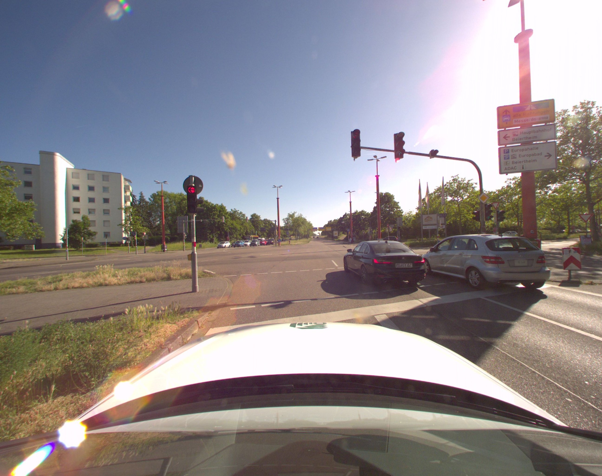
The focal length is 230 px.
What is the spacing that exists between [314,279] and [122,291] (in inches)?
249

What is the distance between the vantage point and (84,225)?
147 feet

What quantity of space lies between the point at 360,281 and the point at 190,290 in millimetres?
5539

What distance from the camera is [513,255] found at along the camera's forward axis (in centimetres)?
593

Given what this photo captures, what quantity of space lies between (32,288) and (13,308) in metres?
3.29

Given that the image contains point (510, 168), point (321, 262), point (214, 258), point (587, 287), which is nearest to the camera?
point (587, 287)

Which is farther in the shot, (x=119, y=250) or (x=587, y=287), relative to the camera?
(x=119, y=250)

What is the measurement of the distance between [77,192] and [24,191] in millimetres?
8374

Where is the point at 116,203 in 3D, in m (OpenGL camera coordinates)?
(-47.41, 8.21, -56.47)

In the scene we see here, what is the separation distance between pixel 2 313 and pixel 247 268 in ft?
26.2

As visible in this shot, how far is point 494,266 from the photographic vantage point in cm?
605

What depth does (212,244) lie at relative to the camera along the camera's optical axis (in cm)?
6702

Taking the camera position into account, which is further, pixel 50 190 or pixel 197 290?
pixel 50 190

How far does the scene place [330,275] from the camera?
9.35 metres

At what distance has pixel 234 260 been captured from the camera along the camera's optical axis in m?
17.1

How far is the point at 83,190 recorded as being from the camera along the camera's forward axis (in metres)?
53.4

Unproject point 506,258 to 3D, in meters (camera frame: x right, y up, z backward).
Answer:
(5.32, -0.57, -5.96)

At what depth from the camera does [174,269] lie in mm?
9751

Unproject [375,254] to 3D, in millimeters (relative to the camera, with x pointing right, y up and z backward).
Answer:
(2145, -521, -6835)

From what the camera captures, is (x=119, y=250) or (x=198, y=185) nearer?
(x=198, y=185)

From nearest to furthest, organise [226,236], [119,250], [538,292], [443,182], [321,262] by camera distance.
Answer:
[538,292]
[321,262]
[443,182]
[119,250]
[226,236]

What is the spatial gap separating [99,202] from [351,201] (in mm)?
61463

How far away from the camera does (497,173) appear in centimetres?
992
